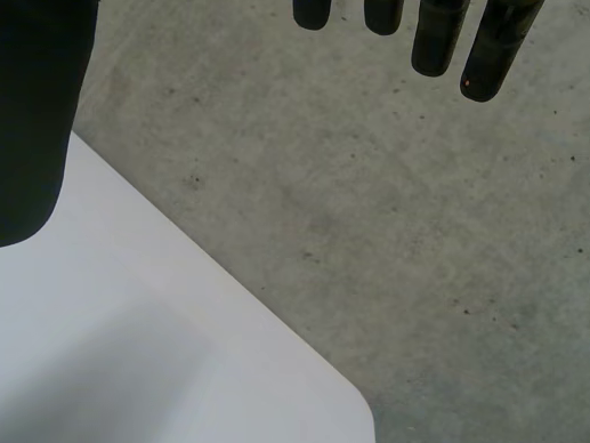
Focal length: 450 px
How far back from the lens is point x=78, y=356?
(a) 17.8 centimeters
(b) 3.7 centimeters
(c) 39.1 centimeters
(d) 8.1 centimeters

(c)

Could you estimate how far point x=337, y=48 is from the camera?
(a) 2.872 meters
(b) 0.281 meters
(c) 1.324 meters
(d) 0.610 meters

(d)

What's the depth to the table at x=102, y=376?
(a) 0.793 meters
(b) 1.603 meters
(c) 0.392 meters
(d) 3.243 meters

(c)

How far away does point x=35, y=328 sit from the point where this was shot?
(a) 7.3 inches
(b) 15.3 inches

(b)

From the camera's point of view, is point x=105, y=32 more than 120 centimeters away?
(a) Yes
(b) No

(b)

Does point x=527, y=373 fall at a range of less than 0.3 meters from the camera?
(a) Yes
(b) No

(b)

